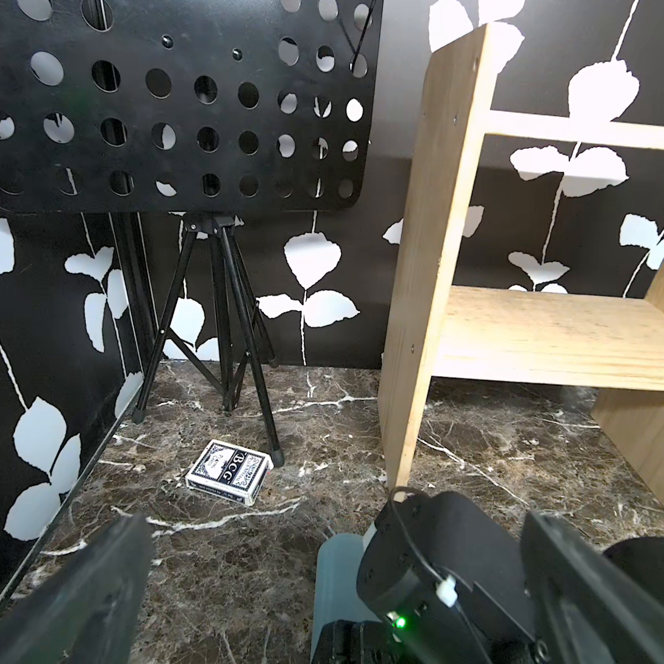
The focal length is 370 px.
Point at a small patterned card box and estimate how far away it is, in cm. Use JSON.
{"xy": [227, 470], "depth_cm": 49.1}
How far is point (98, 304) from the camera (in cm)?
57.3
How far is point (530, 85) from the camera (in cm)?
56.0
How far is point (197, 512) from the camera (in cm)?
45.8
